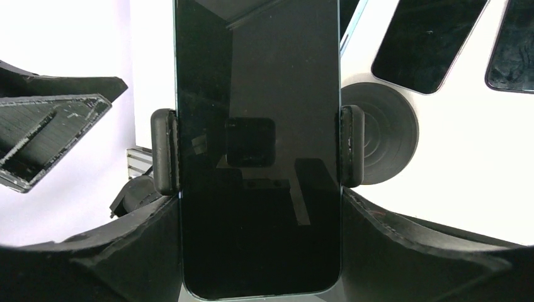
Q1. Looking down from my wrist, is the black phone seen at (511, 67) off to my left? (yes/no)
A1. No

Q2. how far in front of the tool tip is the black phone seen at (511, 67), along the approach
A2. ~10.5 centimetres

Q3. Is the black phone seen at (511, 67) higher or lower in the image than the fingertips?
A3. Higher

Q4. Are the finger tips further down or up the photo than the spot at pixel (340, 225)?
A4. Up

